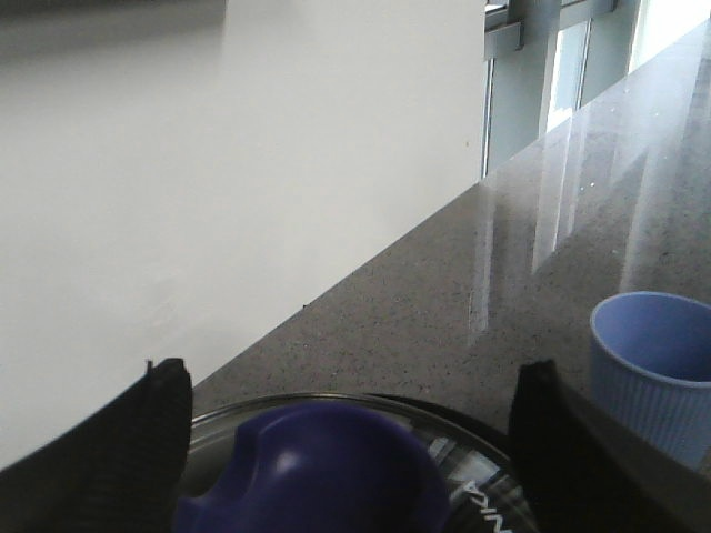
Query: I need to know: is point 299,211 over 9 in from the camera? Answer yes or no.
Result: Yes
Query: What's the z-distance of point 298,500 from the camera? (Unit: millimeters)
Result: Roughly 132 mm.
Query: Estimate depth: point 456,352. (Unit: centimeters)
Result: 46.4 cm or so.
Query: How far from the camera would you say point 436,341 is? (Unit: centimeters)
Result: Its depth is about 47.7 cm.
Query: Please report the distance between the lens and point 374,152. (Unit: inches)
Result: That's 21.7 in.
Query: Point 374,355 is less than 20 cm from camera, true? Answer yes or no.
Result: No
